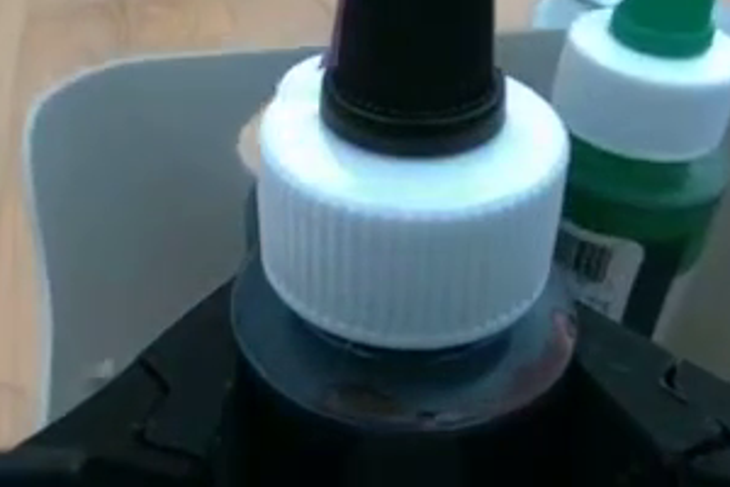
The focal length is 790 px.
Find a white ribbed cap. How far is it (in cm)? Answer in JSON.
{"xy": [405, 237], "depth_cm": 6.6}
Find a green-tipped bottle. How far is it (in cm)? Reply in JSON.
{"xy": [648, 81], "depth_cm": 11.6}
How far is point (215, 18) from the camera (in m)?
0.371
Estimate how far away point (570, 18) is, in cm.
34.9
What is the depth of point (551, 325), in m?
0.079
